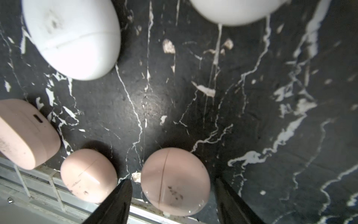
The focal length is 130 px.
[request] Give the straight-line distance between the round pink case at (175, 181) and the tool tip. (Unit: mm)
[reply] 20
